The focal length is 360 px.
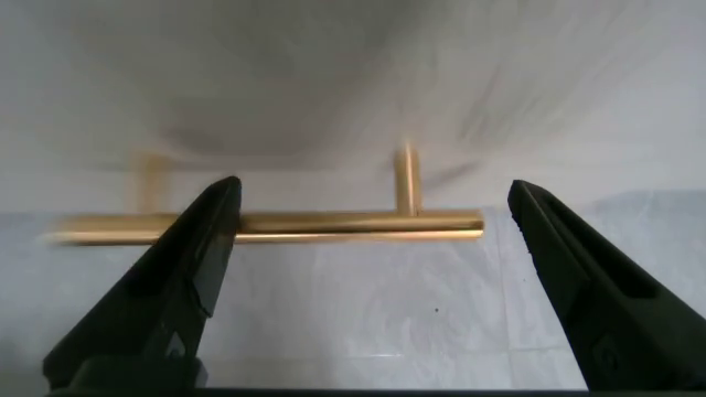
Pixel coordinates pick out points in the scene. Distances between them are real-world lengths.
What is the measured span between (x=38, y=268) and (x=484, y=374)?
68.3 cm

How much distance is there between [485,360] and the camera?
0.580 meters

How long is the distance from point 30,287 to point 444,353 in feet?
1.985

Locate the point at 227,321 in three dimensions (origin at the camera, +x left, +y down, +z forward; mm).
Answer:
(193, 193, 559)

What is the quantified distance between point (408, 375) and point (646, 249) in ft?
1.354

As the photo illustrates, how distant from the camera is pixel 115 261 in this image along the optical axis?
493mm

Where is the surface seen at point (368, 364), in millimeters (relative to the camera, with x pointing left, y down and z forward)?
(-28, 268, 576)

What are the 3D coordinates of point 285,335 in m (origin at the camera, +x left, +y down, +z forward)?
(0.105, 0.218, 0.567)

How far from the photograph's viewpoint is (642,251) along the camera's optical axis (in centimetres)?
53.7

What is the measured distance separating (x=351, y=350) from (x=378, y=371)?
5.6 cm

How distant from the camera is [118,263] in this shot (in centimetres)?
49.3

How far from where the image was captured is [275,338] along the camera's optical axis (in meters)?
0.565

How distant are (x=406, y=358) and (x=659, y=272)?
0.400 metres

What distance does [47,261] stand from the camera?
0.491m

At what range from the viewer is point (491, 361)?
58.1 centimetres

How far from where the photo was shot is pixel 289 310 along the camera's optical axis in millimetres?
568

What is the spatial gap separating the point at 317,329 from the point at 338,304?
51 mm

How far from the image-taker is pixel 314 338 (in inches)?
22.48
